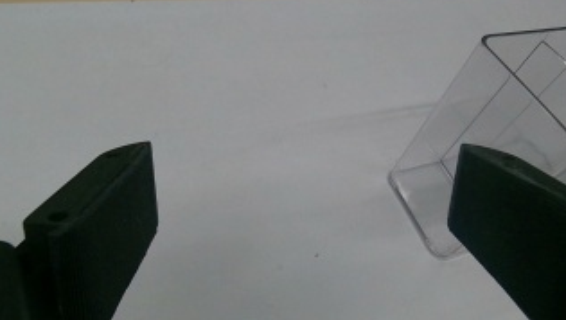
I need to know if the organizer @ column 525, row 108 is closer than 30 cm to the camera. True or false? True.
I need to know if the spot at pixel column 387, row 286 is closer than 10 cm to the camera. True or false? False.
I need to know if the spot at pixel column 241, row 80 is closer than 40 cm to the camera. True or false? True.
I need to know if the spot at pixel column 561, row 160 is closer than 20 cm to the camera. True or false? True.
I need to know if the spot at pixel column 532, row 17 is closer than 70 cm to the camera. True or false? True.
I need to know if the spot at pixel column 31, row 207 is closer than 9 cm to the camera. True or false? False.
